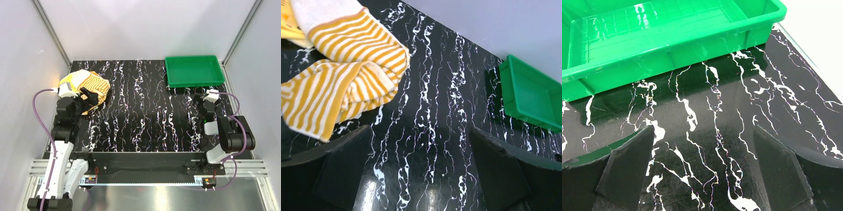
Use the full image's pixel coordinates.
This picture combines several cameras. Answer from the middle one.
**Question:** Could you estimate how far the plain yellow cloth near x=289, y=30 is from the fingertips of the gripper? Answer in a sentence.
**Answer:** The distance separating the plain yellow cloth near x=289, y=30 from the fingertips is 14.4 in.

